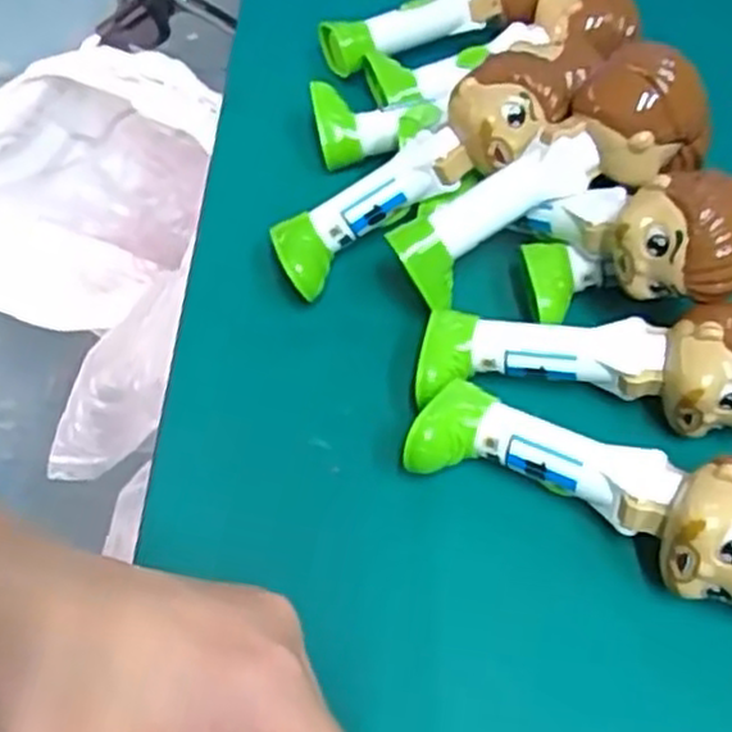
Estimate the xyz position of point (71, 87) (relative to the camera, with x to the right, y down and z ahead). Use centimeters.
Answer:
(-28.8, -27.3, 87.1)

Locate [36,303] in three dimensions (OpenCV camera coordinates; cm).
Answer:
(-31.9, -6.1, 86.6)

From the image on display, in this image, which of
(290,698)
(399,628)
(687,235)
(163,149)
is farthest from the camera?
(163,149)

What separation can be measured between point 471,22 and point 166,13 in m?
0.763

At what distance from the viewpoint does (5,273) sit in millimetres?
881

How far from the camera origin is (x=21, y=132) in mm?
867

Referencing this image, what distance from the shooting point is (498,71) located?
318mm

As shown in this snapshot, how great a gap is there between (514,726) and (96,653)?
0.168 meters

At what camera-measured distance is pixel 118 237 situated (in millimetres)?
1048

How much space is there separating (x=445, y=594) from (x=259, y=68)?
27.3 cm

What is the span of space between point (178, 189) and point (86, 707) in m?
0.858

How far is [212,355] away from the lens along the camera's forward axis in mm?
332

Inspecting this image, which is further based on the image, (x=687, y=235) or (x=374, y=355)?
(x=374, y=355)

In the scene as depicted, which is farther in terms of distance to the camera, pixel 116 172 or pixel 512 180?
pixel 116 172

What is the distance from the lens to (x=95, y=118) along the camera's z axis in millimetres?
891

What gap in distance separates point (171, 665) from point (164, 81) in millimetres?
693

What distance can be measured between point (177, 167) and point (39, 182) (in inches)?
6.37

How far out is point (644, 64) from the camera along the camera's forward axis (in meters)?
0.294

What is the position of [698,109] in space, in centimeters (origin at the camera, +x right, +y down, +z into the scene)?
(11.8, -9.1, 30.6)

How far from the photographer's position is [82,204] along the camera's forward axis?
3.318ft

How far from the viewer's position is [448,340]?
0.993ft

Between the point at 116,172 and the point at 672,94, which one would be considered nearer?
the point at 672,94

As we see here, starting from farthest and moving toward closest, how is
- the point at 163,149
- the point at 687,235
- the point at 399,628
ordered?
1. the point at 163,149
2. the point at 399,628
3. the point at 687,235
